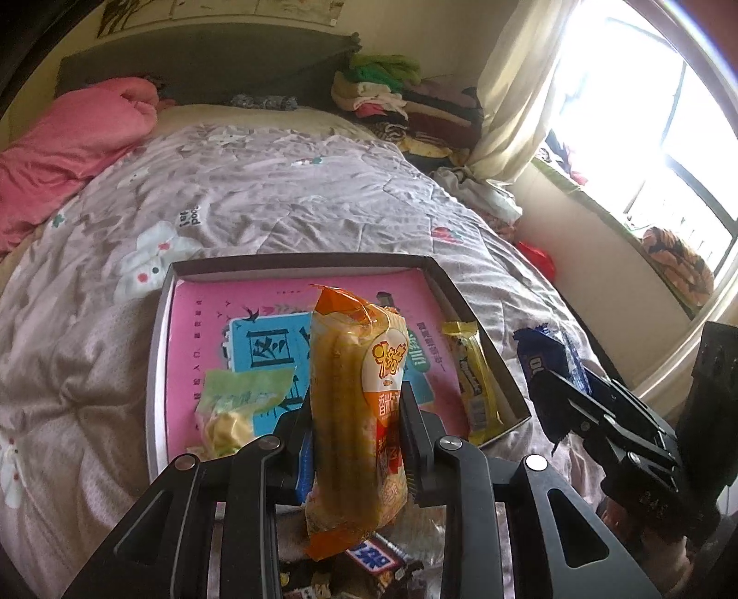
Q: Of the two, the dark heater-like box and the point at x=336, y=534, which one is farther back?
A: not found
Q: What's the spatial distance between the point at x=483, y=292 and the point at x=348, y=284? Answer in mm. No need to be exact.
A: 196
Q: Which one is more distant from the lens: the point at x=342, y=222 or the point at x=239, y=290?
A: point at x=342, y=222
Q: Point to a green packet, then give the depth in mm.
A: x=235, y=406, 173 mm
